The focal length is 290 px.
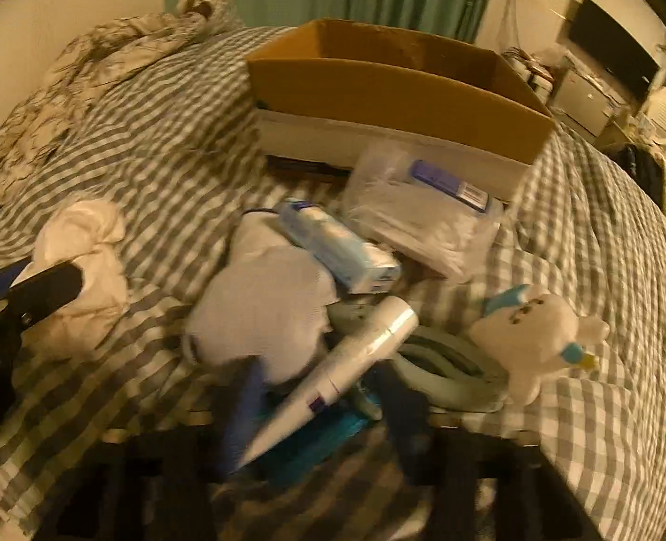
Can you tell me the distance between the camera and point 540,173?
27.0 centimetres

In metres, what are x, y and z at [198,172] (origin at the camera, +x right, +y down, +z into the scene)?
(-0.118, -0.090, 0.231)

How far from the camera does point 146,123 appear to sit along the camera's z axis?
24.4 cm

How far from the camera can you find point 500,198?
0.199 meters

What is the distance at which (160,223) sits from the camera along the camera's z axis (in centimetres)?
20.0

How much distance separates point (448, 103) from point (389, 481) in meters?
0.195

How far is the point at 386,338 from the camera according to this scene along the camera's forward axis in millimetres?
131

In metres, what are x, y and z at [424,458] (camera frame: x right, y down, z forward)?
(0.025, 0.050, 0.064)

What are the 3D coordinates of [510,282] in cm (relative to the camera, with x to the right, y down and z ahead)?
(11.3, 0.5, 16.2)

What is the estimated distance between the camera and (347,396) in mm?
122

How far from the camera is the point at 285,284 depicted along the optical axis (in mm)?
133

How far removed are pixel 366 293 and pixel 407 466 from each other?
0.325 ft

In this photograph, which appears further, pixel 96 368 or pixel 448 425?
pixel 96 368

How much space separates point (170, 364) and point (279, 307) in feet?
0.228

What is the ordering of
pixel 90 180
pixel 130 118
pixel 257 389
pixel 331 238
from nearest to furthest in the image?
pixel 257 389
pixel 331 238
pixel 90 180
pixel 130 118

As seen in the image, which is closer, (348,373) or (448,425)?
(448,425)

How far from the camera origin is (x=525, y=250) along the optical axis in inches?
8.97

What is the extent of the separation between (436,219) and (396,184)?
0.029 meters

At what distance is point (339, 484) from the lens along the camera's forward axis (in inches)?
3.50

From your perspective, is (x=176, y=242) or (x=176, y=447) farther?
(x=176, y=242)

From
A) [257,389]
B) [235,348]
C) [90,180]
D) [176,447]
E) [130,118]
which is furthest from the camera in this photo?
[130,118]

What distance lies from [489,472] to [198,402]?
0.124 m

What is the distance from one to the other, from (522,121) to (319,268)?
158mm
